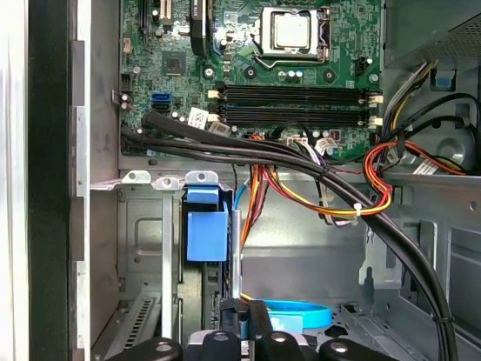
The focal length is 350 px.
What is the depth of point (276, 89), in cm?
31.9
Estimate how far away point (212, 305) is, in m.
0.189
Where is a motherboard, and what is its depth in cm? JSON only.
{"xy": [238, 50], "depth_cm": 32.2}
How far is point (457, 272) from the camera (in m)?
0.286
